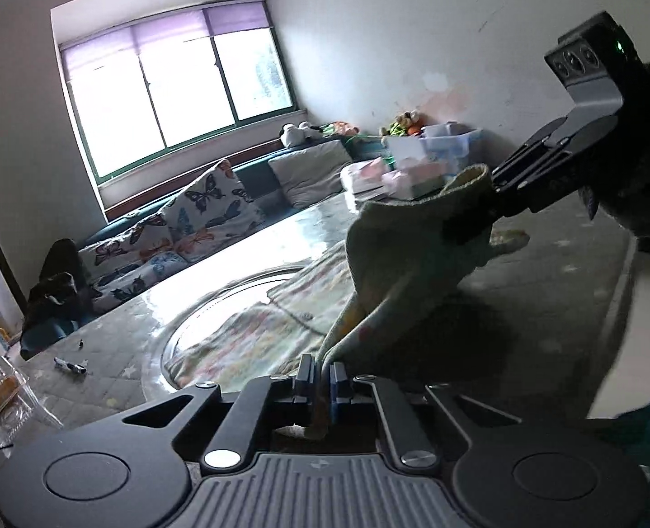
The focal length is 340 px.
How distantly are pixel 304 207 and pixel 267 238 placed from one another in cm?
151.0

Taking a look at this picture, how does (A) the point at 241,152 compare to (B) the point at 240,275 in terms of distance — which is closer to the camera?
(B) the point at 240,275

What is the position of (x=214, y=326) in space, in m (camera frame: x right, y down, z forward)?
(-0.151, 0.084, 0.435)

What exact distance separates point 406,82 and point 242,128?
1.502 m

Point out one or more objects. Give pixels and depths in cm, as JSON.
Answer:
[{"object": "garment", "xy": [401, 257], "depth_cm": 20.1}, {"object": "round metal-rimmed inset", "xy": [211, 311], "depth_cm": 47.6}]

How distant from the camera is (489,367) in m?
0.247

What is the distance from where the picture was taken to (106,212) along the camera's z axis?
2019mm

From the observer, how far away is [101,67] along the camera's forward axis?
80.67 inches

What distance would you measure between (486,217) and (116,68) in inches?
125.54

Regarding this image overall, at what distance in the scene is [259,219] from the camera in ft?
6.900

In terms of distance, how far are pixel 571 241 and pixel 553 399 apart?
285mm

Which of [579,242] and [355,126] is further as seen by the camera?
[355,126]

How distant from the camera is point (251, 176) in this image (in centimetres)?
220.8

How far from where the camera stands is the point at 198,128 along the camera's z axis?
2.723 m

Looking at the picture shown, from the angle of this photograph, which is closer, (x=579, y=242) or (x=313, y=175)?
(x=579, y=242)

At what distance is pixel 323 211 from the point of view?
2.542 ft

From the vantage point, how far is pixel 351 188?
0.851 m

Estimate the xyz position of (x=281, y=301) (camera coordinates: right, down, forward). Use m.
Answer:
(-0.058, 0.050, 0.441)
